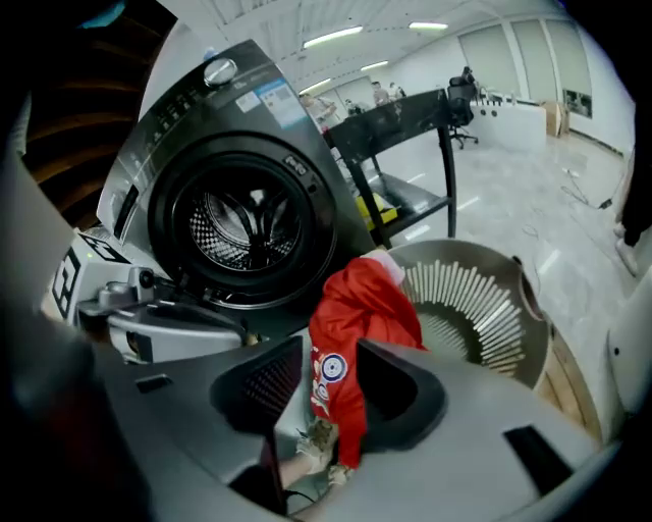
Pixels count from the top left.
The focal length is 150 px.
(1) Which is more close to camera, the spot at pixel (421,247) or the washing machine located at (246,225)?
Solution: The spot at pixel (421,247)
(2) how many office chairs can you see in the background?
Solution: just one
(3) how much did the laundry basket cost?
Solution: there's no way to tell its price from the photo.
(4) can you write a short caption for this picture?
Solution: a gripper holds a piece of clothing between a front-loading machine and a basket in a bright white room.
